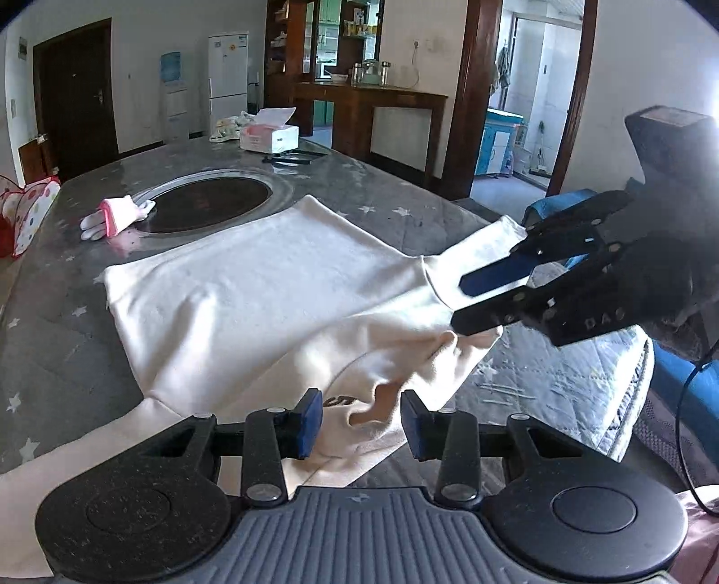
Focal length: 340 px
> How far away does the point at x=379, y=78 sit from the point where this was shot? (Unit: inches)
About 76.6 inches
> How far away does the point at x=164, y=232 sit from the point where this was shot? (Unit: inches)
About 15.2 inches
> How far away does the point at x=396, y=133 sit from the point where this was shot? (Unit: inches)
About 93.9 inches
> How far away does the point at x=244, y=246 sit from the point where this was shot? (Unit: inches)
About 13.7 inches
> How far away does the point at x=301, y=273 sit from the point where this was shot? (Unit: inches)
About 12.5 inches
